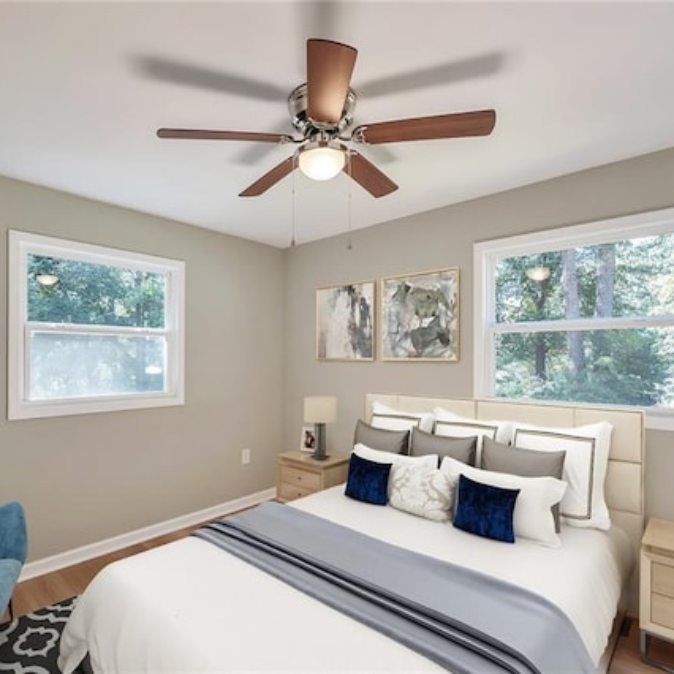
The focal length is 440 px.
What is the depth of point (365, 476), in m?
2.645
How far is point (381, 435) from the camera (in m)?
2.943
